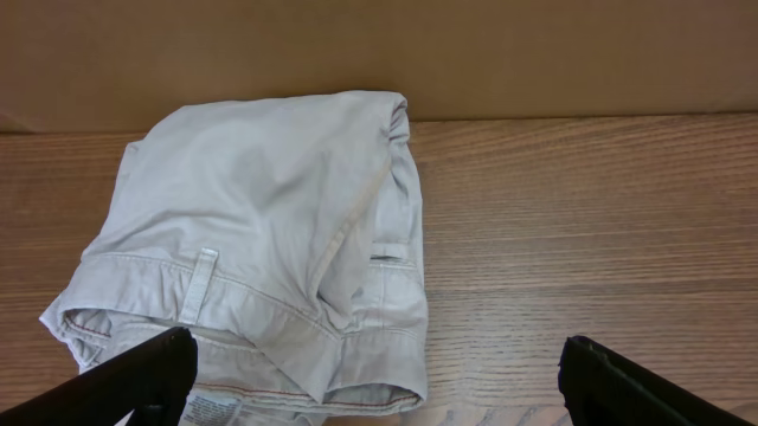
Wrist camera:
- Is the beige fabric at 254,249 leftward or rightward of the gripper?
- Left.
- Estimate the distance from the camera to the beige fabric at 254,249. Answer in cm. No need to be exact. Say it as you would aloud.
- Twenty-nine centimetres.
